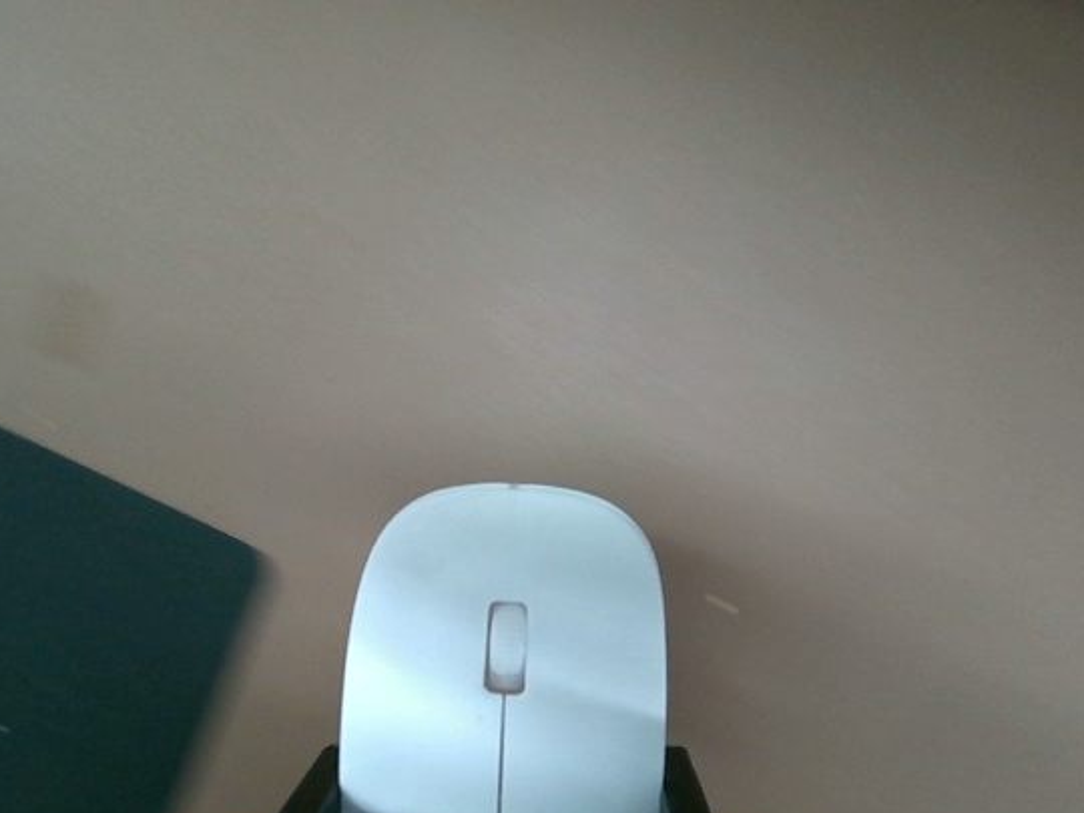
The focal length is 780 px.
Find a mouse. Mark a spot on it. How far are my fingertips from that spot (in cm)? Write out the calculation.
Where the fingertips would meet: at (503, 784), depth ≈ 16.4 cm
Mouse: at (502, 701), depth ≈ 13.3 cm
Forward = object depth - fingertip depth = 13.3 - 16.4 = -3.1 cm
Right of the fingertips ≈ 0.2 cm
Down from the fingertips ≈ -2.6 cm
Distance = √(forward² + right² + down²) = √((-3.1)² + 0.2² + (-2.6)²) = 4.1 cm
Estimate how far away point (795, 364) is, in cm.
26.9
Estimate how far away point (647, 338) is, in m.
0.27
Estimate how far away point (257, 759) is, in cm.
30.2
